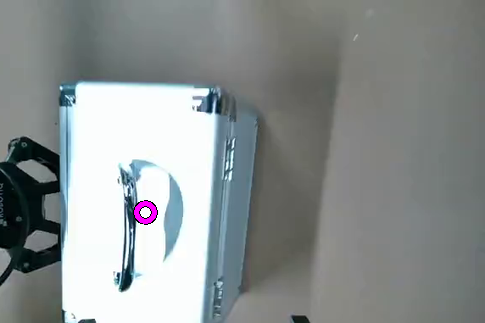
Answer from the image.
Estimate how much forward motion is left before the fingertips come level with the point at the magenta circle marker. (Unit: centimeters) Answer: 13.4cm
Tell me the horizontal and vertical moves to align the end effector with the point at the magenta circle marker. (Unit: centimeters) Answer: 5.2cm left and 3.3cm up
